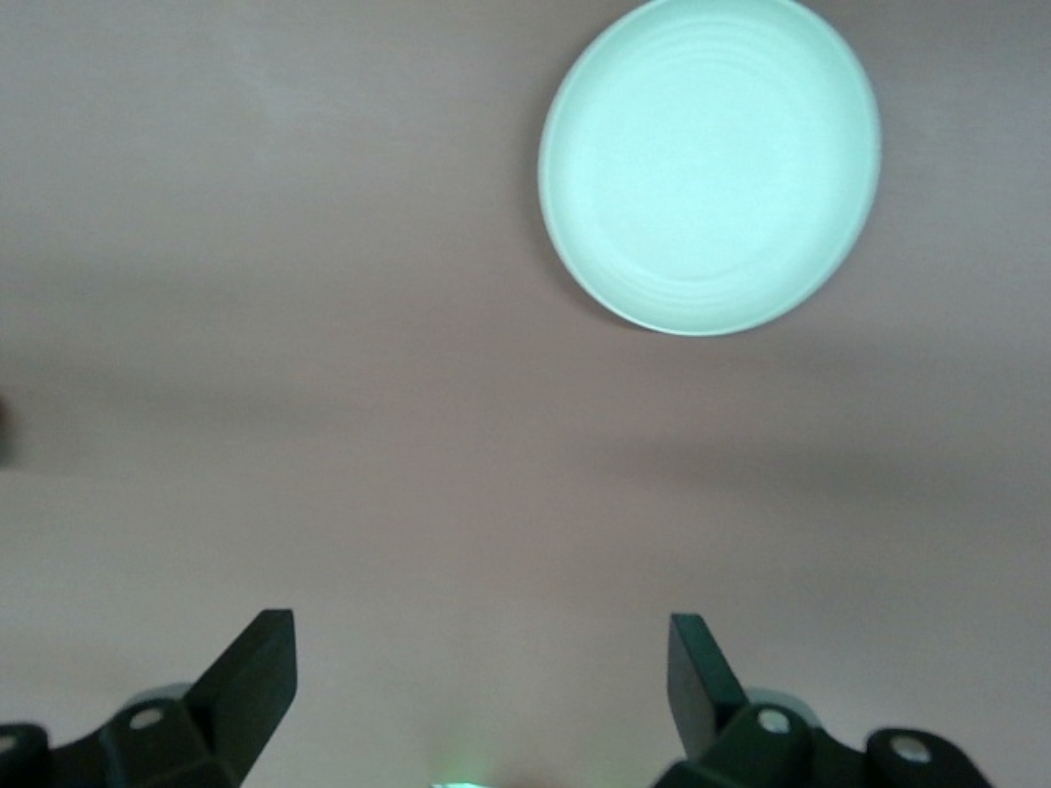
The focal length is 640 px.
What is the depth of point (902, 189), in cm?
45.0
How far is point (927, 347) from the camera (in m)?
0.482
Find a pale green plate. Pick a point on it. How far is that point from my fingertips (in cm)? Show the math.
Where the fingertips would meet: at (487, 627), depth ≈ 16.4 cm
Pale green plate: at (710, 163), depth ≈ 44.9 cm
Ahead = object depth - fingertip depth = 44.9 - 16.4 = 28.5 cm
Right of the fingertips ≈ 13.9 cm
Down from the fingertips ≈ -22.5 cm
Straight-line distance = √(ahead² + right² + down²) = √(28.5² + 13.9² + (-22.5)²) = 38.9 cm
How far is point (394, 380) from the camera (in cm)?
51.8
